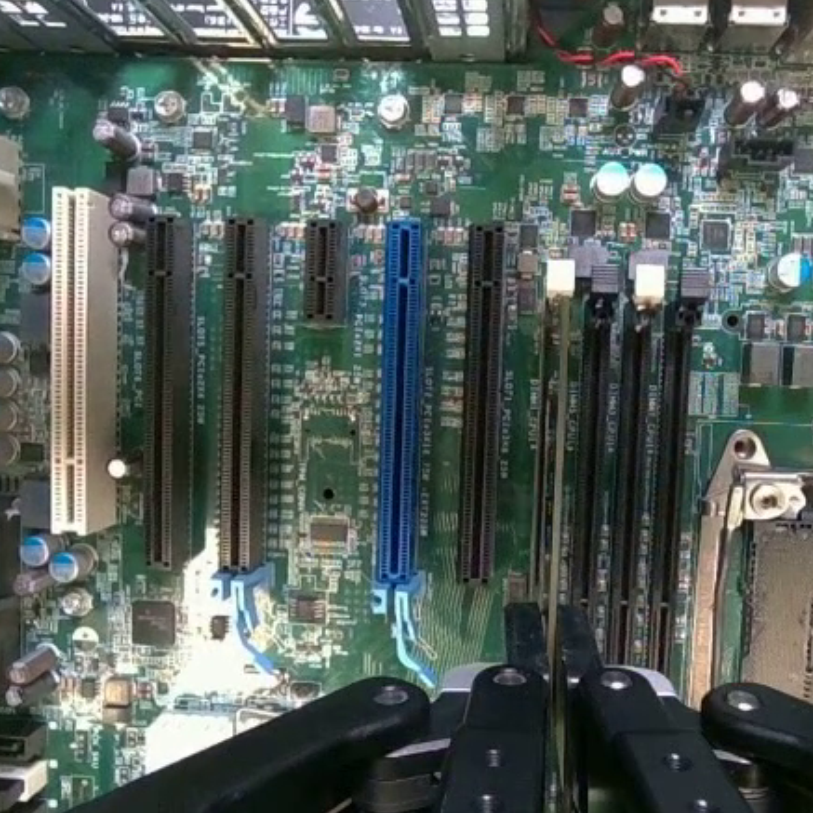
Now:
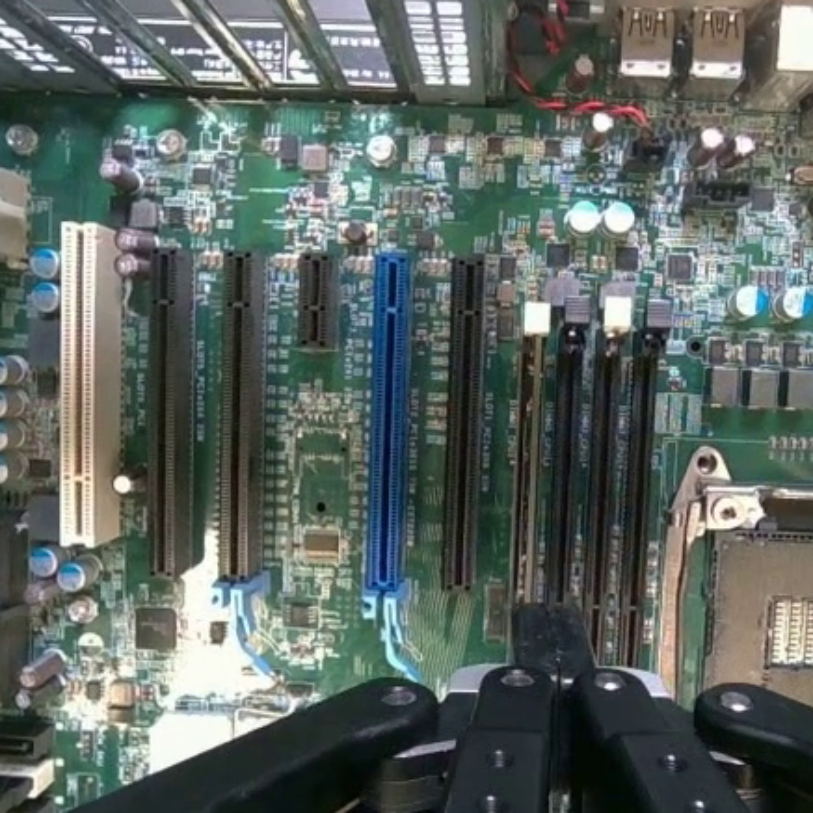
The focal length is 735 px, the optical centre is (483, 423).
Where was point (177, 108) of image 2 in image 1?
[176, 68]
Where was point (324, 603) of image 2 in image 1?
[332, 597]
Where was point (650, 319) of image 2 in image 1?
[685, 288]
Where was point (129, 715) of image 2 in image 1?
[125, 714]
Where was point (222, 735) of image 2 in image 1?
[219, 736]
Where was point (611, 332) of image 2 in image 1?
[641, 304]
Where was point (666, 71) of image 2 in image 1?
[703, 18]
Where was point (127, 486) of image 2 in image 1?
[122, 471]
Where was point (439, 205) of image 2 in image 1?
[456, 169]
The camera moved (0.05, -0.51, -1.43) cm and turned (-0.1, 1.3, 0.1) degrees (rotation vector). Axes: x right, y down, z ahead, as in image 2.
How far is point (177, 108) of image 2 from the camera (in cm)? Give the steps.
Same point in image 1: (176, 68)
Lens distortion: small
Without the rotation = (176, 68) rotated by (0.1, -1.3, -0.1) degrees = (155, 63)
Disparity in y = 63 − 108 = -45 px
Pixels from centre = 63 − 423 = -360 px
Depth = (focal length × move down − pixels from centre × move ahead) / disparity = (735 × (-0.51) − (-360) × (-1.43)) / (-45) = (-374.85 − 514.8) / (-45) = -889.65 / (-45) = 19.8 cm
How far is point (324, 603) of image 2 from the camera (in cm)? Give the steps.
Same point in image 1: (332, 597)
Lens distortion: small
Without the rotation = (332, 597) rotated by (0.1, -1.3, -0.1) degrees = (315, 597)
Disparity in x = 315 − 324 = -9 px, too small to triangulate
Depth by eye ≈ 20.6 cm
